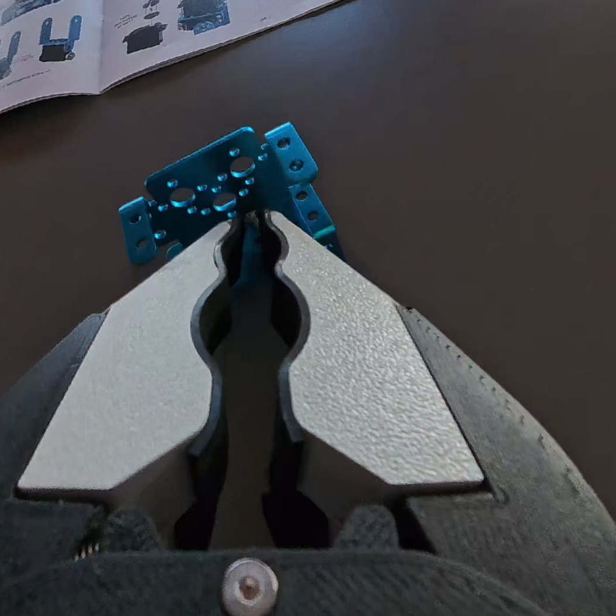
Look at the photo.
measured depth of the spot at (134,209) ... 138 mm
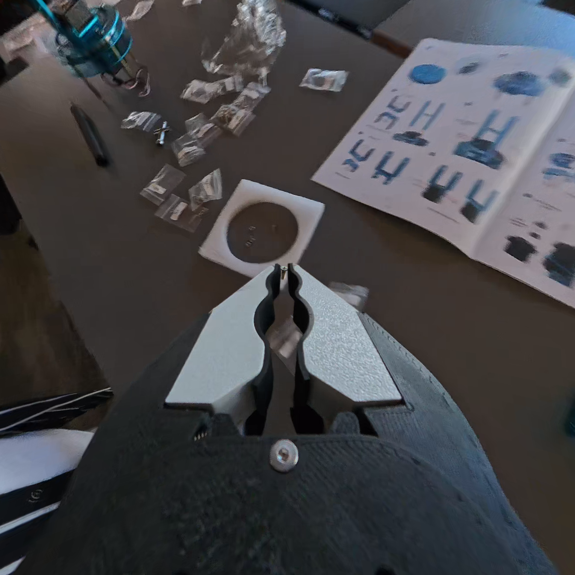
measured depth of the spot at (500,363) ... 224 mm
